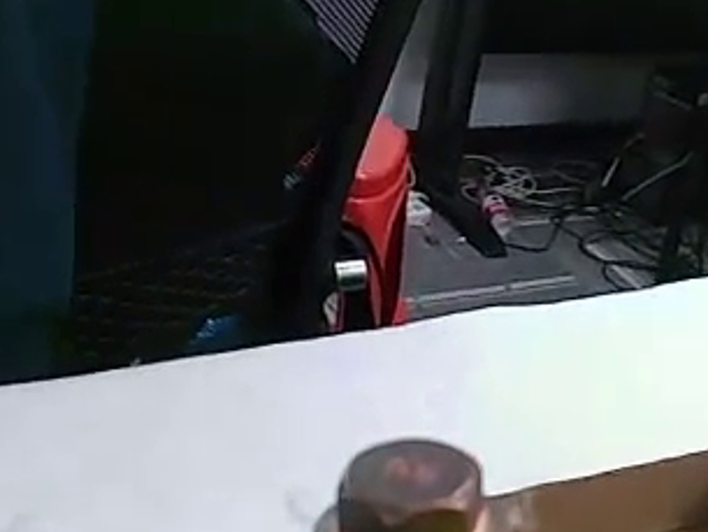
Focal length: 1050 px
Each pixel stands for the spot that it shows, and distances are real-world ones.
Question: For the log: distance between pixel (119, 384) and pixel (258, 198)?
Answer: roughly 34.3 centimetres

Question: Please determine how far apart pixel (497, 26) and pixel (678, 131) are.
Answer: roughly 53.9 centimetres

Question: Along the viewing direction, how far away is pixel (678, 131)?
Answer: roughly 265.6 centimetres

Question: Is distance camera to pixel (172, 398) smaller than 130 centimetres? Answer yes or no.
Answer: yes

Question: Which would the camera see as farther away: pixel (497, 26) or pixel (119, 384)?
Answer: pixel (497, 26)

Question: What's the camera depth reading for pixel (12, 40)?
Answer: roughly 68.8 centimetres

